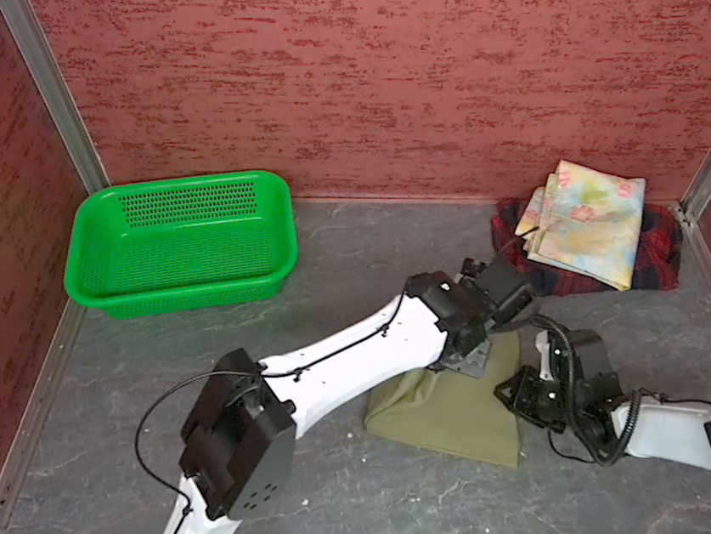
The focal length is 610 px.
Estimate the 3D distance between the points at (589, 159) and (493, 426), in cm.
58.2
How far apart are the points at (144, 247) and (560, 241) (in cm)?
76.0
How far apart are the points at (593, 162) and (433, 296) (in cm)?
71.1
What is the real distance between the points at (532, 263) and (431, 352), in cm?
51.9
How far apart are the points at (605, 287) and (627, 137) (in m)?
0.302
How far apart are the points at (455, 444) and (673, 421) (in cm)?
36.0
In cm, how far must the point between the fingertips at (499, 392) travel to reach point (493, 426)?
8.1
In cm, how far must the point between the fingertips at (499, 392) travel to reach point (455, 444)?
12.1
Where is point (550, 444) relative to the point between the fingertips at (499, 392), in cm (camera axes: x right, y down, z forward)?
4.3, 4.4, -12.5
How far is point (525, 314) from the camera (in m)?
1.079
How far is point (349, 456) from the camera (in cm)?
90.8
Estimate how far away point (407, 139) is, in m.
1.153
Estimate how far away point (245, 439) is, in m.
0.502
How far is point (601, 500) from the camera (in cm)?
87.3
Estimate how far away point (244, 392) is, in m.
0.545
